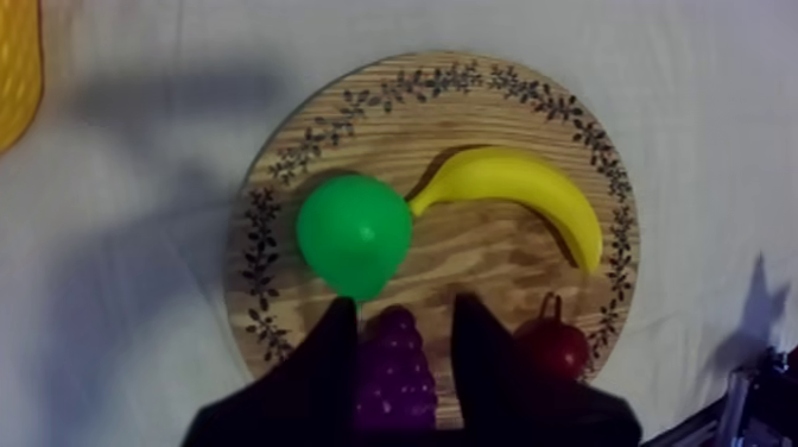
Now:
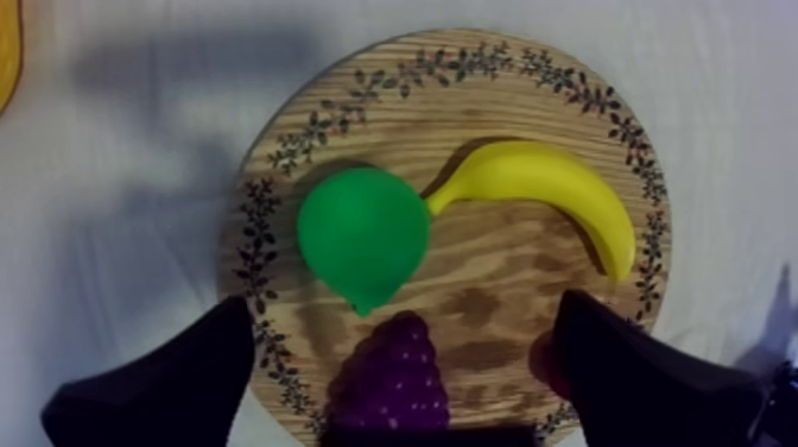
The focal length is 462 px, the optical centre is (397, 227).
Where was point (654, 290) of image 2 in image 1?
[626, 280]
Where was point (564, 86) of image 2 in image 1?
[530, 97]
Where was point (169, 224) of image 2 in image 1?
[180, 230]
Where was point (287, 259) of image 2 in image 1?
[288, 260]
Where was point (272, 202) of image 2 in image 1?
[273, 209]
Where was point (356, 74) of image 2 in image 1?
[345, 93]
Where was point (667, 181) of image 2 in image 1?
[631, 178]
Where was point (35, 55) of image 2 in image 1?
[54, 79]
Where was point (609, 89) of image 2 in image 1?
[572, 98]
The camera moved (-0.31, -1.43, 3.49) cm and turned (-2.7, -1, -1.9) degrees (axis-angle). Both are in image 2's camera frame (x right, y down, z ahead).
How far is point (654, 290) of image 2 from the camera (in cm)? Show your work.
In image 1: (626, 280)
Lens distortion: too large to triangulate
Depth by eye ≈ 32.4 cm
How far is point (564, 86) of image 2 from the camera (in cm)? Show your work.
In image 1: (530, 97)
Lens distortion: too large to triangulate
Depth by eye ≈ 27.9 cm
